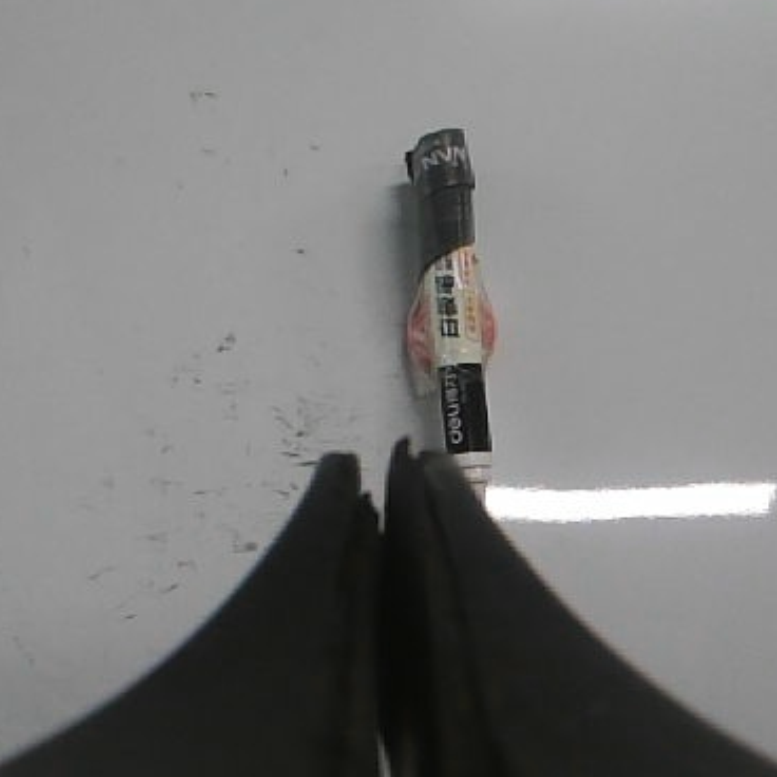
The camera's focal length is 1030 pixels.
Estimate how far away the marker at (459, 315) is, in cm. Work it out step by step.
Physical size ≈ 2.7 cm
Opposite edges: (410, 316), (492, 315)
Size in pixels = √((492 − 410)² + (316 − 315)²) = 82 px
Distance from the camera = focal length × physical size / size in pixels = 1030 × 2.7 / 82 = 33.9 cm
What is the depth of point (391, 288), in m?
0.358
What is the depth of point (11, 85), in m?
0.376
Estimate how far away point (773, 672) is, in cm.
32.8
